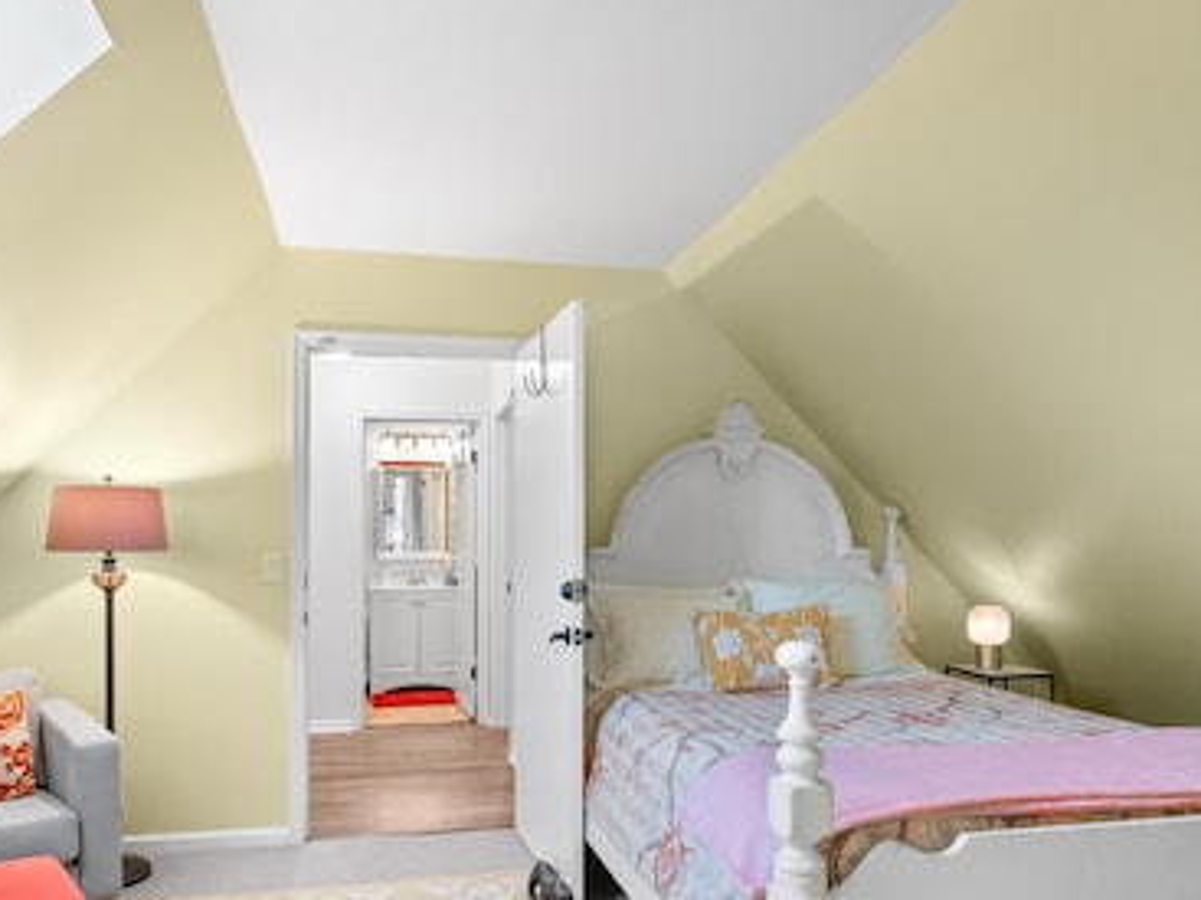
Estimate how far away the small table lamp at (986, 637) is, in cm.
400.4
